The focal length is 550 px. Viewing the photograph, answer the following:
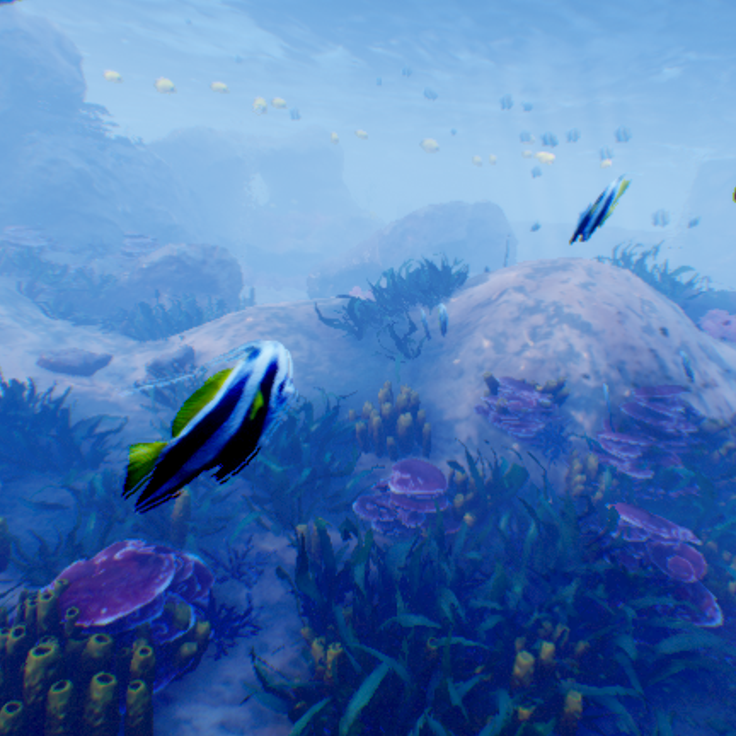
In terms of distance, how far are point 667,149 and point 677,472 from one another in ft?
132

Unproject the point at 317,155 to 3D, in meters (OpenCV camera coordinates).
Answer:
(-3.31, -14.23, 35.03)

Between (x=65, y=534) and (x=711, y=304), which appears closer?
(x=65, y=534)

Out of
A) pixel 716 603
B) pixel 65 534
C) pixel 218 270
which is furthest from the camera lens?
pixel 218 270

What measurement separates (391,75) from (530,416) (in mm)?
27839

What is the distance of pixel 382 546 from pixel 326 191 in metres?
34.0

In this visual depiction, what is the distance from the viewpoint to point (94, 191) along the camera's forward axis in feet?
63.0

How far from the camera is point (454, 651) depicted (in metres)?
4.73

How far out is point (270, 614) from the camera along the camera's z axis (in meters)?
5.70

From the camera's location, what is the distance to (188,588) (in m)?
5.58

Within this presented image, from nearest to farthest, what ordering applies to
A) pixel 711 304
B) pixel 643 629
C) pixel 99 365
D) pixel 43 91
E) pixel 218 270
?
pixel 643 629 → pixel 99 365 → pixel 711 304 → pixel 218 270 → pixel 43 91

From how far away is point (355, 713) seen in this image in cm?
405

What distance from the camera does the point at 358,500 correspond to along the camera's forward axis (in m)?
7.22

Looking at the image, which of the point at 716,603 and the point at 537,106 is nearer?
the point at 716,603

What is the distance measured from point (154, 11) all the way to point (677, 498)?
96.0 ft

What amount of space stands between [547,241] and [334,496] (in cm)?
3385

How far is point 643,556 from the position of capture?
6.25 m

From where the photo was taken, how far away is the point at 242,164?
100 ft

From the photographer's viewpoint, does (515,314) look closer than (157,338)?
Yes

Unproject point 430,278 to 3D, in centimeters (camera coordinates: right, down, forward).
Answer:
(137, -199, 1168)

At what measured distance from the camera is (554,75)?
25.9 meters

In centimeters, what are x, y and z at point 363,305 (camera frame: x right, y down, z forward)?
(-7, -134, 1122)

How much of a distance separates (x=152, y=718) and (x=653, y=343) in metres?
8.58
